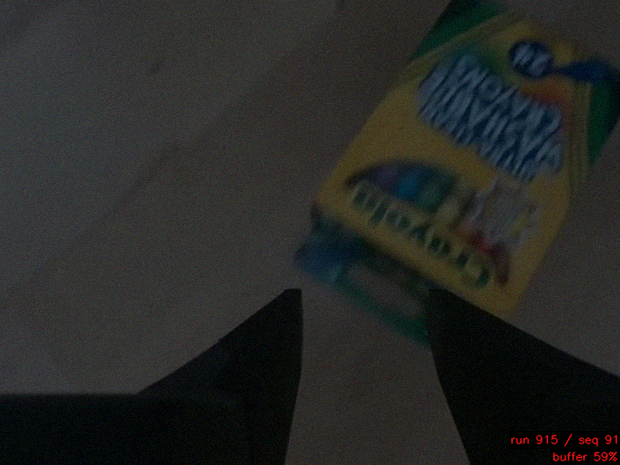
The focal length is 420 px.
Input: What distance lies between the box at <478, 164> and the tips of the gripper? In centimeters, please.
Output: 6.7 cm.
